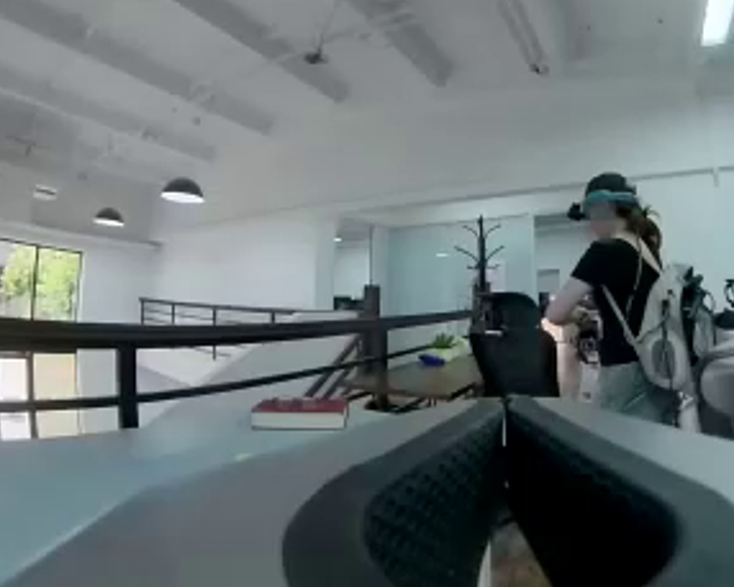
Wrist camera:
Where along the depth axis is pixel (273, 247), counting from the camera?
5.81 meters

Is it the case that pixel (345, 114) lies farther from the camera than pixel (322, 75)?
yes

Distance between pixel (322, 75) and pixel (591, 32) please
3.21 meters

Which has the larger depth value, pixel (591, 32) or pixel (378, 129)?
pixel (378, 129)

